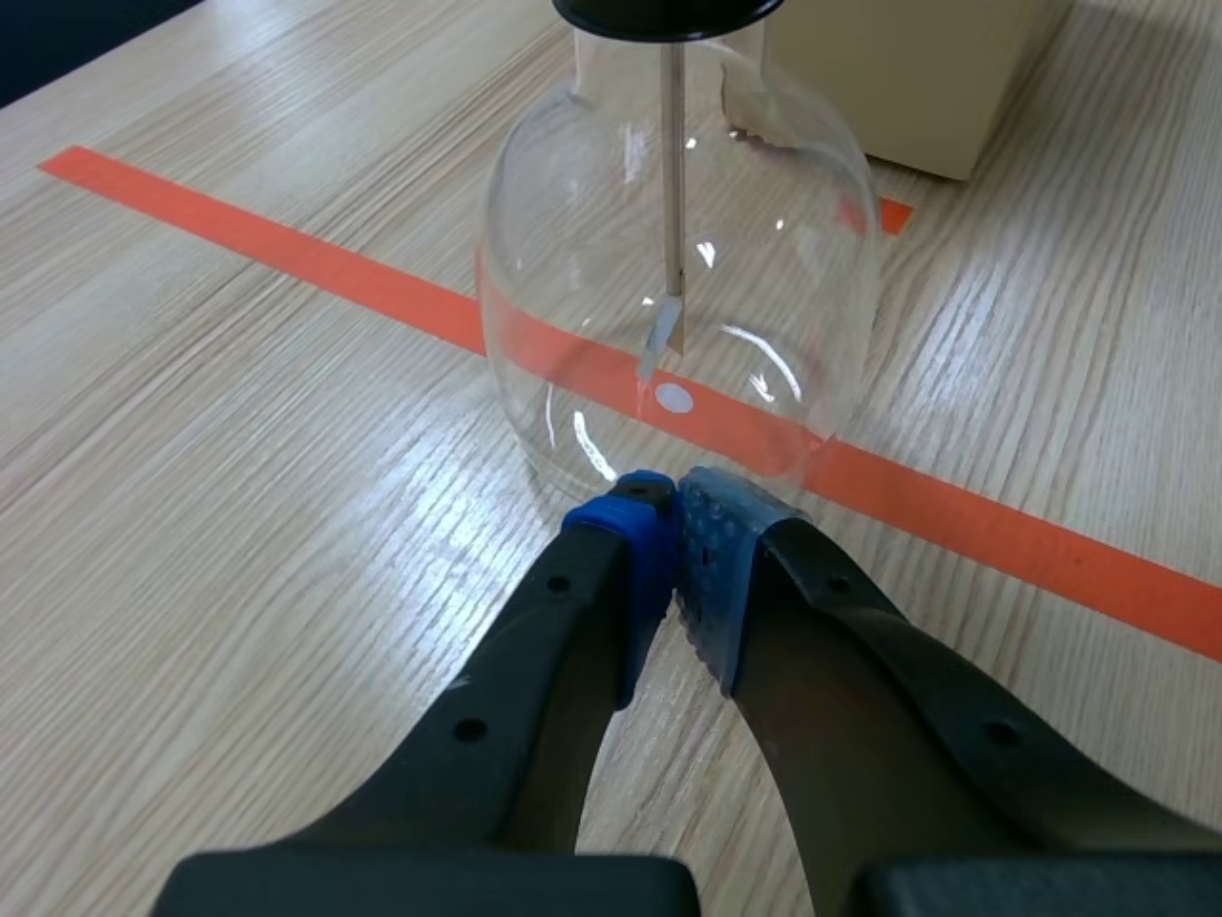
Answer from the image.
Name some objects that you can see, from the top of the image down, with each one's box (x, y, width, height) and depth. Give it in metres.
- cardboard box: [739, 0, 330, 180]; 0.256 m
- clear glass jar: [477, 31, 401, 468]; 0.226 m
- orange tape strip: [40, 147, 1182, 514]; 0.177 m
- orange tape strip: [880, 197, 33, 38]; 0.268 m

